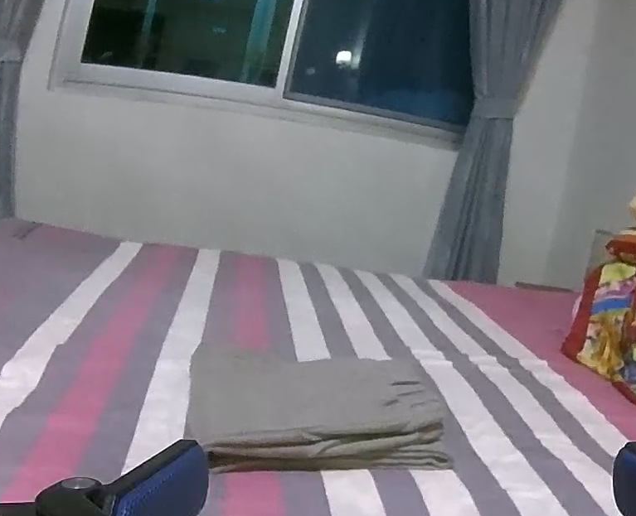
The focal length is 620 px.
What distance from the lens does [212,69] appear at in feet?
7.370

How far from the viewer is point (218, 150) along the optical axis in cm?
225.3

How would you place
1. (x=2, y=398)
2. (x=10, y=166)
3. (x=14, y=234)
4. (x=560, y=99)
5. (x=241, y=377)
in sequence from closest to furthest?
(x=2, y=398) < (x=241, y=377) < (x=14, y=234) < (x=10, y=166) < (x=560, y=99)

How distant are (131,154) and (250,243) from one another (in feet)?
1.859

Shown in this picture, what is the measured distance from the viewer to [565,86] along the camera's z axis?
7.822 feet

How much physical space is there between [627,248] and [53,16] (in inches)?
81.80

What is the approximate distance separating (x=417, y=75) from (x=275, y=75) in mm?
561

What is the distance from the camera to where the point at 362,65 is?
232.7 cm

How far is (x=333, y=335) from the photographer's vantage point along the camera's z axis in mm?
1056

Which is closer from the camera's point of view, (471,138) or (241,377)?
(241,377)

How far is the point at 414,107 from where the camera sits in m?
2.382

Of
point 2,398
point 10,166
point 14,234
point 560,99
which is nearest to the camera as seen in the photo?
point 2,398

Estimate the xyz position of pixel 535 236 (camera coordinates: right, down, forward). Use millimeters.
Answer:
(915, -98, 2494)

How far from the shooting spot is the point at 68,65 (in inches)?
83.04

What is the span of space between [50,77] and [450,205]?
1.631m

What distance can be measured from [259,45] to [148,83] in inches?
17.33

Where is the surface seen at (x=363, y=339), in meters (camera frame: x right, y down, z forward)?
(0.079, 0.143, 1.066)

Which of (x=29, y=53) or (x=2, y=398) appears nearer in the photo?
(x=2, y=398)

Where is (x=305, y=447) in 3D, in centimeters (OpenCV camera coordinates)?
(-1.6, 19.5, 61.6)

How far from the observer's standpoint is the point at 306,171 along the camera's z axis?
7.611 ft

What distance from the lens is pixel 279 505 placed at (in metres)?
0.535

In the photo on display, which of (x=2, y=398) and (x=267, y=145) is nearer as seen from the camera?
(x=2, y=398)

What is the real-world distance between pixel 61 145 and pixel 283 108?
850mm
